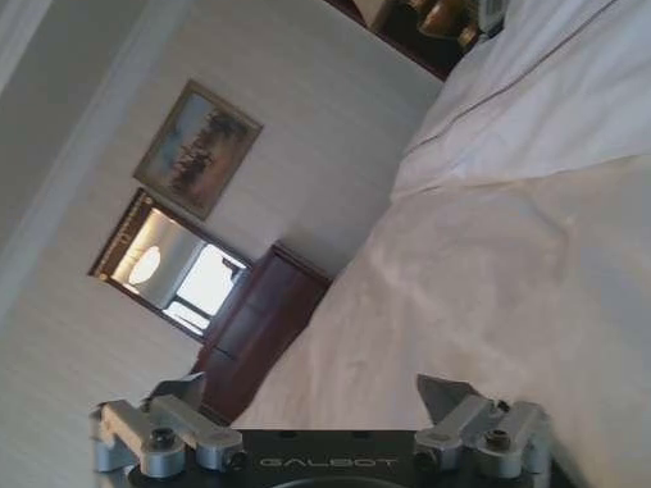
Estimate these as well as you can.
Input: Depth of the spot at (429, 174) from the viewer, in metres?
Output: It's roughly 1.163 metres from the lens.
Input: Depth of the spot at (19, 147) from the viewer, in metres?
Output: It's roughly 2.867 metres from the lens.
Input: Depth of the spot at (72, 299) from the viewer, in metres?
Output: It's roughly 3.462 metres from the lens.
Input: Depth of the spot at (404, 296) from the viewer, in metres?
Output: It's roughly 0.819 metres from the lens.
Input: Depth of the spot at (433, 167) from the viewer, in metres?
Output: It's roughly 1.110 metres from the lens.
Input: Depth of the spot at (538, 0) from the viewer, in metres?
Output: It's roughly 0.772 metres from the lens.
